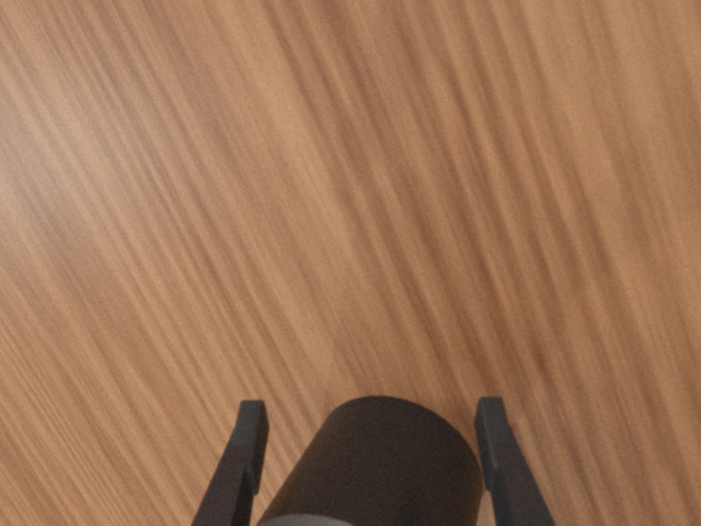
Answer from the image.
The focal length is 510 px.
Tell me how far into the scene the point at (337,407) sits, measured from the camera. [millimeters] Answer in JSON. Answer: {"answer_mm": 160}
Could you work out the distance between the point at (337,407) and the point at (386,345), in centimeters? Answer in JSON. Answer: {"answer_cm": 2.9}
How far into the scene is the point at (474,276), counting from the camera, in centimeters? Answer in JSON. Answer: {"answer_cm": 12.9}
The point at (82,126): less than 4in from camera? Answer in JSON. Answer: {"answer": false}
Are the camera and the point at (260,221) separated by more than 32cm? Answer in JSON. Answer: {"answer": false}
